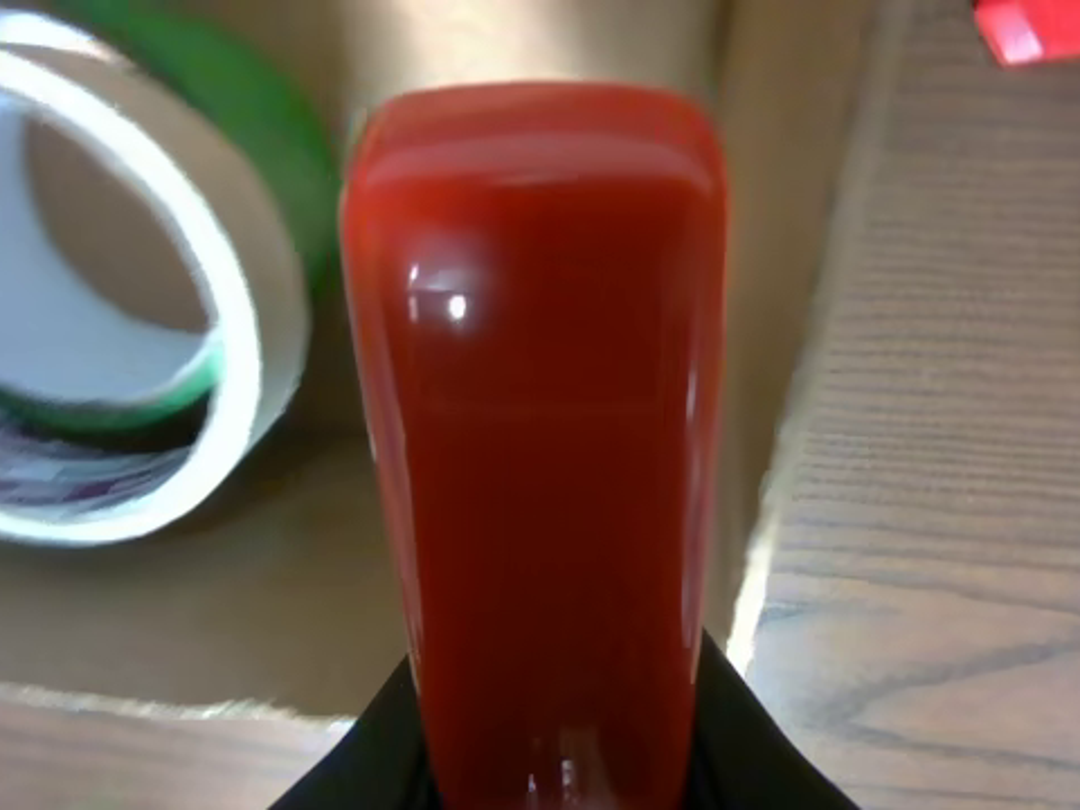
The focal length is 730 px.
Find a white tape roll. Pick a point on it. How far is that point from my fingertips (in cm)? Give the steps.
Where the fingertips would meet: pixel (574, 669), depth ≈ 9.5 cm
White tape roll: pixel (25, 487), depth ≈ 14.3 cm
Forward = object depth - fingertip depth = 14.3 - 9.5 = 4.8 cm
Right of the fingertips ≈ -10.9 cm
Down from the fingertips ≈ -1.8 cm
Distance = √(forward² + right² + down²) = √(4.8² + (-10.9)² + (-1.8)²) = 12.0 cm
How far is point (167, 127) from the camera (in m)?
0.12
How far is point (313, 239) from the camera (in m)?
0.16
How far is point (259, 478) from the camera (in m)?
0.19
